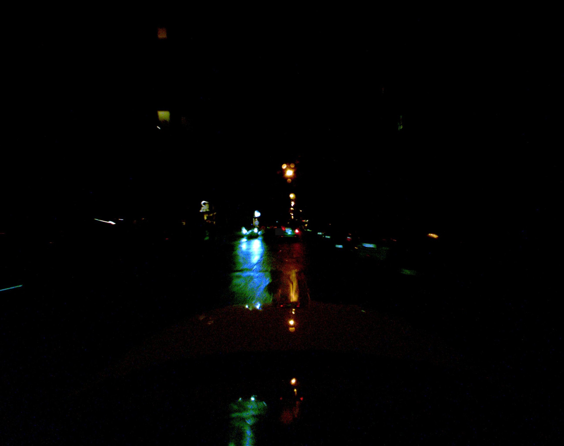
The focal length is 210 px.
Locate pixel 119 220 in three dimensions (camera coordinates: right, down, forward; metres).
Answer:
(-12.70, -0.10, 16.07)

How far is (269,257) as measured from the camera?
967 centimetres

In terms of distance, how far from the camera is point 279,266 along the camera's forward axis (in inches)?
307

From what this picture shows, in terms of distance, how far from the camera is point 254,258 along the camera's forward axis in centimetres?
946

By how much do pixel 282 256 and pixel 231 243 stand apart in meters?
8.21

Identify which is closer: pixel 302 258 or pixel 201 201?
pixel 302 258

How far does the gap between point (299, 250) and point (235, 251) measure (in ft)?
12.2

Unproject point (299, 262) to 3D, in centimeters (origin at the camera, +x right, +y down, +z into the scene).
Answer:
(54, 166, 876)

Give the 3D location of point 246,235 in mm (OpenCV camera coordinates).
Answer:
(-4742, 1624, 25555)

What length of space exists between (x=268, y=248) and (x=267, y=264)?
5.27 m

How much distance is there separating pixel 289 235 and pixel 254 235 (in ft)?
26.1

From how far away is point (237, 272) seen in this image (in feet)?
23.7

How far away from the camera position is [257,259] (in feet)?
30.2

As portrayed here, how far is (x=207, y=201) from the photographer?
60.5 feet

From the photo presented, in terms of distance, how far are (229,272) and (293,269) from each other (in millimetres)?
2230

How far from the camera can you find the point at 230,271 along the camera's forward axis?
23.3ft

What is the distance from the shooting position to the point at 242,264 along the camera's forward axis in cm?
819

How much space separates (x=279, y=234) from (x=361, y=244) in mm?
12514

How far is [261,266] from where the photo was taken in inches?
311
